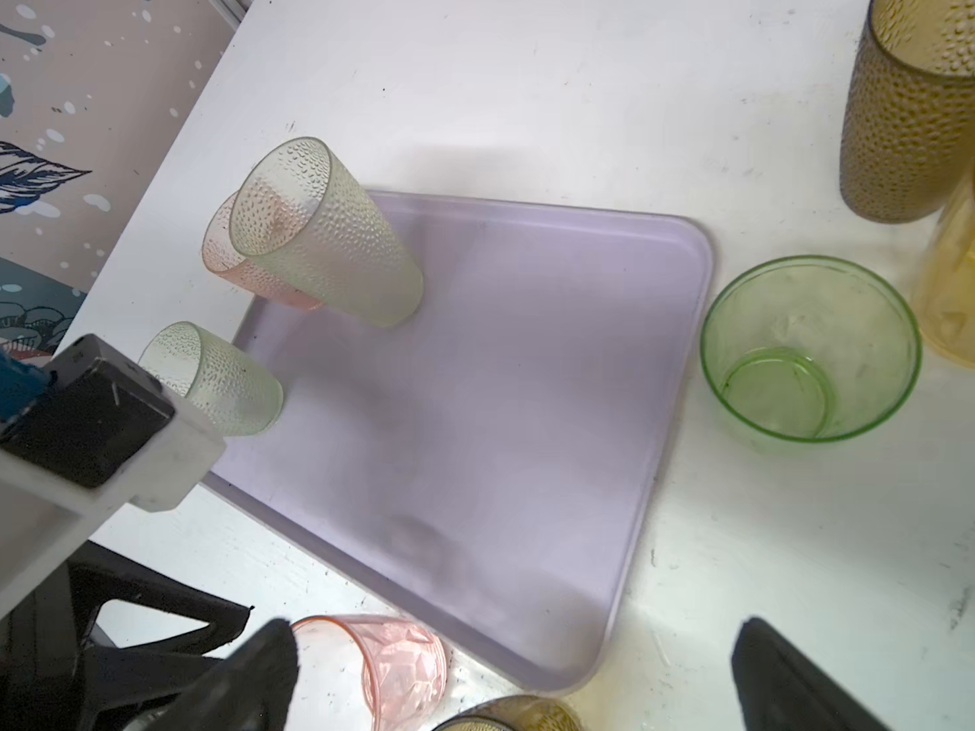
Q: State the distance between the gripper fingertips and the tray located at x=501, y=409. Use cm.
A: Approximately 20.4cm.
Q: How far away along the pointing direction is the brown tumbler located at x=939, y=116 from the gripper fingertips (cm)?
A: Approximately 13.7cm.
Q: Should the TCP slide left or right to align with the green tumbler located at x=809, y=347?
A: Right.
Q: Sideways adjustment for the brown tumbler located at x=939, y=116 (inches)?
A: Right by 6.6in.
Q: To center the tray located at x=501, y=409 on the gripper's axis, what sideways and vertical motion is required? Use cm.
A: Left by 0.7cm / down by 5.8cm.
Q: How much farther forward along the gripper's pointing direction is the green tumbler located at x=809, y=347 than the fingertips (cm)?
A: Approximately 15.0cm.
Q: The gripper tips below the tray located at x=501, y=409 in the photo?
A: Yes.
